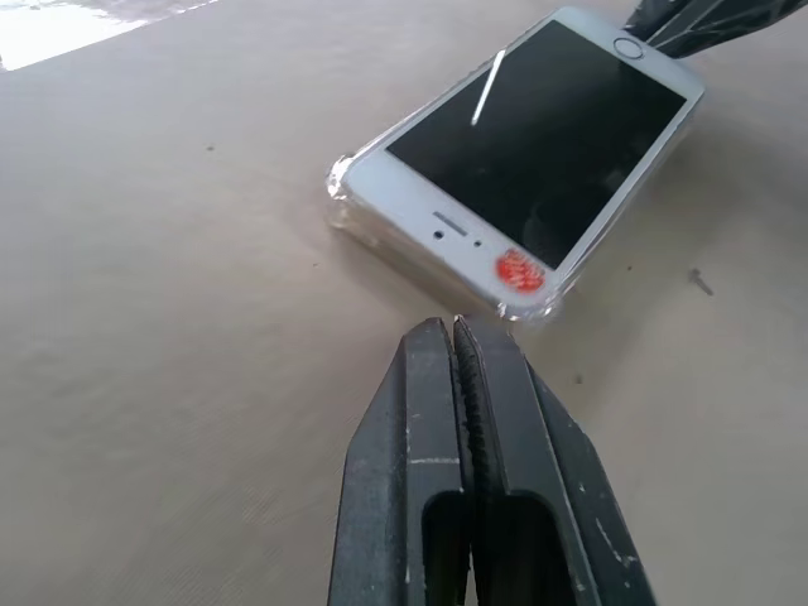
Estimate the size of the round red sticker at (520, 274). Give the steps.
Real size ≈ 1.1 cm
Opposite edges: (498, 257), (538, 287)
Apparent size = √((538 - 498)² + (287 - 257)²) = 50 px
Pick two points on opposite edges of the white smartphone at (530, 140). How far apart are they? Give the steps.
Real size ≈ 5.7 cm
Opposite edges: (458, 85), (620, 209)
Apparent size = √((620 - 458)² + (209 - 85)²) = 204 px
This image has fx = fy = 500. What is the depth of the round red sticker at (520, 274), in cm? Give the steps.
Distance from the camera = focal length · real size / apparent size = 500 · 1.1 / 50 = 11.0 cm
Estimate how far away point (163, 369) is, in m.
0.09
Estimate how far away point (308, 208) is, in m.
0.12
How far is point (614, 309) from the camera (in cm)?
12.9
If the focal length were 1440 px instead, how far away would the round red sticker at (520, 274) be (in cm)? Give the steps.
Distance from the camera = focal length · real size / apparent size = 1440 · 1.1 / 50 = 31.7 cm
